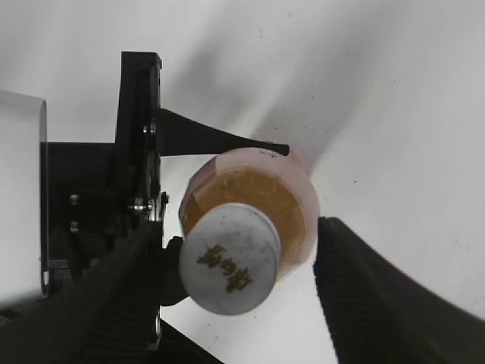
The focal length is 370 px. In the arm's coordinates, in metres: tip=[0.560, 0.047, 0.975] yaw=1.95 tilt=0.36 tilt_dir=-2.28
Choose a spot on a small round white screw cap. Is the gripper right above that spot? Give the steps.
Small round white screw cap: at (229, 258)
Spot straight below the gripper: (240, 246)
Error right in the image: about 0.000 m
Error up in the image: about 0.002 m
Image right, in the arm's axes = (cos(yaw), sin(yaw)) = (cos(1.95), sin(1.95)) = (-0.370, 0.929)
Image up, in the arm's axes = (-sin(yaw), cos(yaw)) = (-0.929, -0.370)
Move = error right * image right + error up * image up = 0.000 * (-0.370, 0.929) + 0.002 * (-0.929, -0.370) = (-0.002, -0.001) m
New position = tip + move = (0.560, 0.047) + (-0.002, -0.001) = (0.558, 0.046) m
Distance to move = sqrt((-0.002)^2 + (-0.001)^2) = 0.002 m
Lined up (within 0.02 m)? 0.002 < 0.02, so yes
